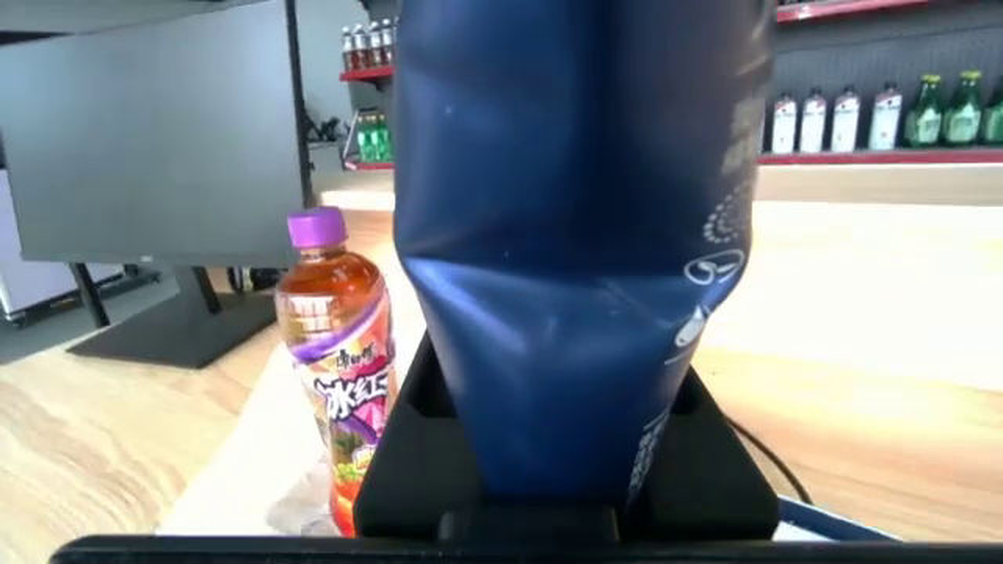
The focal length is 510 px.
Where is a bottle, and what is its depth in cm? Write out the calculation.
Pixel: (333, 298)
Endpoints: (301, 379), (392, 360)
Size in pixels = sqrt((392 - 301)**2 + (379 - 360)**2) = 93 px
Physical size ~ 5.4 cm
Distance = focal length * physical size / size in pixels = 510 * 5.4 / 93 = 29.6 cm
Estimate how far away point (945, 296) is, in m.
0.420
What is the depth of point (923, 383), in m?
0.454
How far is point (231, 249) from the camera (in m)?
0.613
